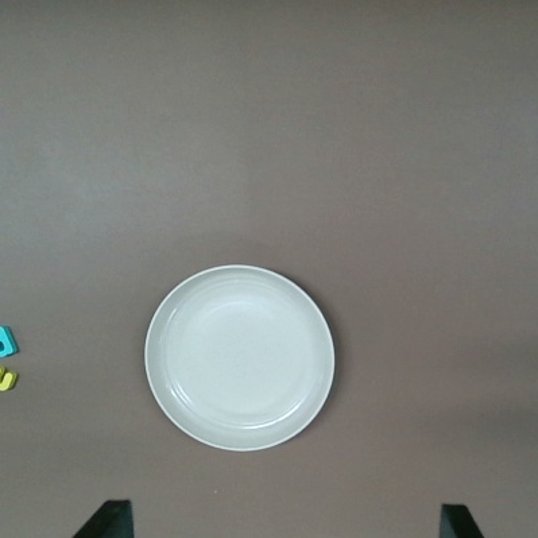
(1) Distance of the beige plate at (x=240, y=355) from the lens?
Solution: approximately 56.2cm
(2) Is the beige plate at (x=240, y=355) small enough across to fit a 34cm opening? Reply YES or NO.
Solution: YES
